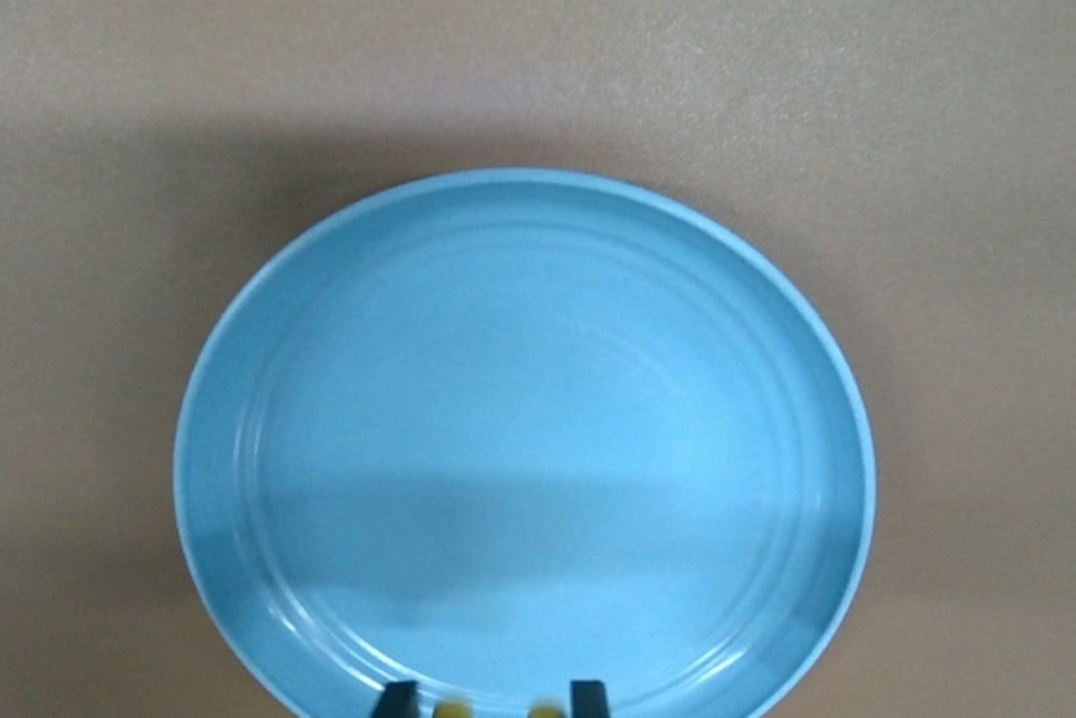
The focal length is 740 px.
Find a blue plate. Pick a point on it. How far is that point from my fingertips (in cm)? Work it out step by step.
Where the fingertips would meet: pixel (494, 717), depth ≈ 16.4 cm
Blue plate: pixel (520, 435), depth ≈ 21.7 cm
Forward = object depth - fingertip depth = 21.7 - 16.4 = 5.3 cm
Right of the fingertips ≈ 0.4 cm
Down from the fingertips ≈ -6.4 cm
Distance = sqrt(forward^2 + right^2 + down^2) = sqrt(5.3^2 + 0.4^2 + (-6.4)^2) = 8.3 cm
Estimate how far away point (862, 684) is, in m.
0.26
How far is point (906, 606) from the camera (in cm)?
24.7
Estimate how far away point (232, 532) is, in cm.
21.9
